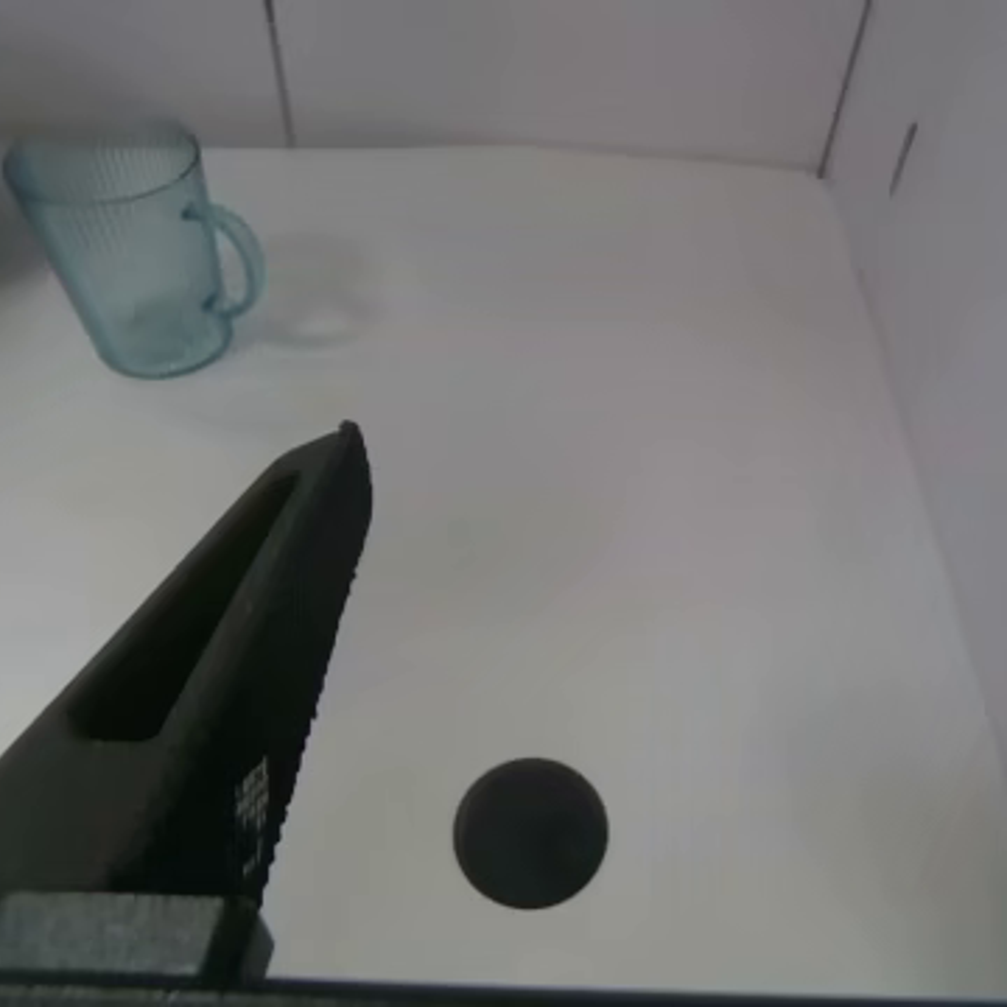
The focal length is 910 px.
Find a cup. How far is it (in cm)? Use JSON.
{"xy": [132, 227], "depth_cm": 40.9}
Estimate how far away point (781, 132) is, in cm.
67.6
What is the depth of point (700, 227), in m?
0.63
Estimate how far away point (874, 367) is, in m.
0.55
